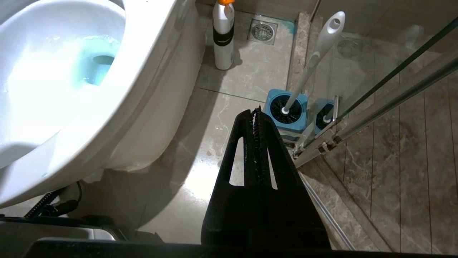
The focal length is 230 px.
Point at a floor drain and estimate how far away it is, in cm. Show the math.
Pixel: (263, 29)
Endpoints: (249, 29), (274, 34)
Apparent span = √((274 − 249)² + (34 − 29)²) = 25 px
True span ≈ 9.4 cm
Distance = focal length × true span ÷ apparent span = 230 × 9.4 ÷ 25 = 86.5 cm
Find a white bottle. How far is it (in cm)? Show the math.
Pixel: (222, 32)
Endpoints: (213, 34), (233, 34)
Apparent span = 233 − 213 = 20 px
True span ≈ 5.6 cm
Distance = focal length × true span ÷ apparent span = 230 × 5.6 ÷ 20 = 64.4 cm
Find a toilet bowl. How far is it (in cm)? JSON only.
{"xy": [101, 56], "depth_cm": 53.2}
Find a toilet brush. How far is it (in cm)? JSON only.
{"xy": [285, 108], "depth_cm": 55.1}
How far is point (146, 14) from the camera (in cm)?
35.4
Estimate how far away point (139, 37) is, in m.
0.340
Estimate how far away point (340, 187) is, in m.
0.649
